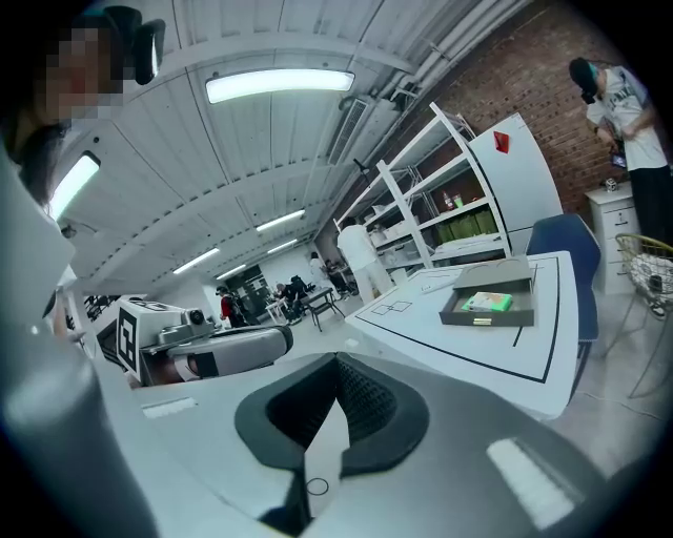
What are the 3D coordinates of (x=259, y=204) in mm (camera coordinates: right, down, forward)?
(-1647, -1450, 3053)

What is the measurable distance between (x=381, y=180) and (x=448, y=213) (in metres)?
1.067

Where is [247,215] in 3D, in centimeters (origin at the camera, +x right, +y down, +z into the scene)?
(-200.6, -127.3, 321.8)

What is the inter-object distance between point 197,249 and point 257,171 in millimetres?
2673

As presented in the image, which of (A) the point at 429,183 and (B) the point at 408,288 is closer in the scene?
(B) the point at 408,288

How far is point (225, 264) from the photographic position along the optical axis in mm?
4916

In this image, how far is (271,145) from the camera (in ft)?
5.716

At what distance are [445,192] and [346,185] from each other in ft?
8.715

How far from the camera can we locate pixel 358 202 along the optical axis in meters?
2.629

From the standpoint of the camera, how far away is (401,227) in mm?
2081

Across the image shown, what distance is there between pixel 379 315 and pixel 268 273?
5210 millimetres

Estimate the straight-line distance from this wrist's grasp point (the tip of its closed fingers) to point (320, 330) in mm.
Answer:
2955

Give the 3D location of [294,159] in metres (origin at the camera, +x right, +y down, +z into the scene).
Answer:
(-0.680, -1.861, 2.252)

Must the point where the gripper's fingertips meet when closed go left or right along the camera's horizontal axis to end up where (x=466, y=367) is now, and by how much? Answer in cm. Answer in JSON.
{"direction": "right", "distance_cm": 26.0}

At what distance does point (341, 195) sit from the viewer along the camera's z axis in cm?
400.0

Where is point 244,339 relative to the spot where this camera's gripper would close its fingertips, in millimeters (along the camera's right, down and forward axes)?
(-65, 0, 3)

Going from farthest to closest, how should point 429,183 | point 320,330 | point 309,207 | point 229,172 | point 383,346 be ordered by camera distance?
point 309,207 > point 320,330 > point 229,172 > point 429,183 > point 383,346

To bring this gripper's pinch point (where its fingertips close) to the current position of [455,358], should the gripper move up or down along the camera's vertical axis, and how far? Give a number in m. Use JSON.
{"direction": "down", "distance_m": 0.129}

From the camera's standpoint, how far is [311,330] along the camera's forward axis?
3.158 m

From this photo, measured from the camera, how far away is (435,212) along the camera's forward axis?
2041 mm

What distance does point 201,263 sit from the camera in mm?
4005

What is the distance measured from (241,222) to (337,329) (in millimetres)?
3209

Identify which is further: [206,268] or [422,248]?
[206,268]

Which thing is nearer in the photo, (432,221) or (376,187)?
(432,221)

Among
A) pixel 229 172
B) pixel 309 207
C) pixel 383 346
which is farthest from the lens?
pixel 309 207

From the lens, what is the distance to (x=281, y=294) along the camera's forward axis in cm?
450.6

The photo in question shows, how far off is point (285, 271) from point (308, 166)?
367.9 centimetres
